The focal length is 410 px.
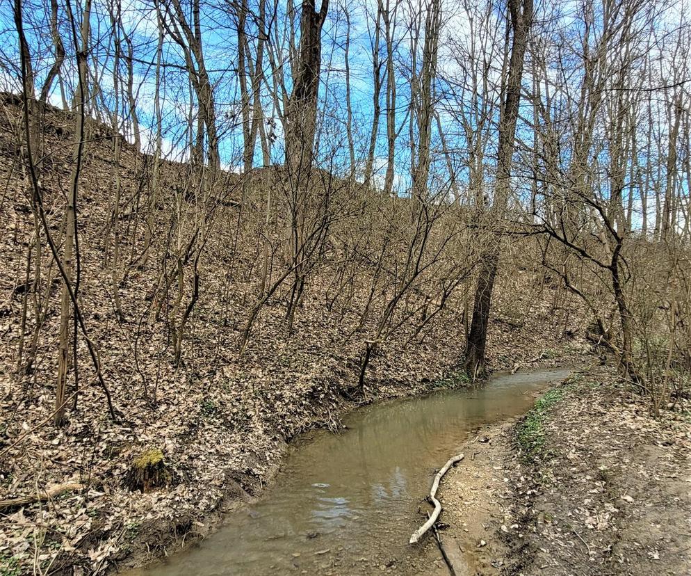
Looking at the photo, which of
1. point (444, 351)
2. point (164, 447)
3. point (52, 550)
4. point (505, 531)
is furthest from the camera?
point (444, 351)

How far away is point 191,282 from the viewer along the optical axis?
10453 millimetres

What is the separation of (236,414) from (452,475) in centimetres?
353

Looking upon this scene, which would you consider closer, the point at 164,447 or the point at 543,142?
the point at 164,447

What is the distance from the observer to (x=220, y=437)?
618 cm

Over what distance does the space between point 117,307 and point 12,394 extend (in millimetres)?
2539

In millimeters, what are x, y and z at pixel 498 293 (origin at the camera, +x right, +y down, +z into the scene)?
(6459, 221, 17375)

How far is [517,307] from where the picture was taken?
16594 millimetres

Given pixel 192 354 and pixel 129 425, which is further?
pixel 192 354

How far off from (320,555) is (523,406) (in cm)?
653

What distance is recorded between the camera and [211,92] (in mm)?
6910

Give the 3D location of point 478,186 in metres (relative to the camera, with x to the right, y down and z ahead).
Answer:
(3.09, -2.37, 9.54)

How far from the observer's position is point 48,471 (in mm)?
4594

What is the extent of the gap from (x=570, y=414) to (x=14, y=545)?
24.6 feet

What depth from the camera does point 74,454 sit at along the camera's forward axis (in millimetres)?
4926

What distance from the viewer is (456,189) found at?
32.9 feet

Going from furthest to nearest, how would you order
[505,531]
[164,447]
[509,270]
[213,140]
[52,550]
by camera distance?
[509,270]
[213,140]
[164,447]
[505,531]
[52,550]

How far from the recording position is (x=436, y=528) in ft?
15.8

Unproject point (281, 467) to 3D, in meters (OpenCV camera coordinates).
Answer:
(-0.98, 2.75, 6.28)

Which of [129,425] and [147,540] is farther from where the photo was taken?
[129,425]

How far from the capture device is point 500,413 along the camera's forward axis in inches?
354

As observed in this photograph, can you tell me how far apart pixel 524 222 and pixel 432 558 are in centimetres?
636

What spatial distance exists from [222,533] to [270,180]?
335 inches
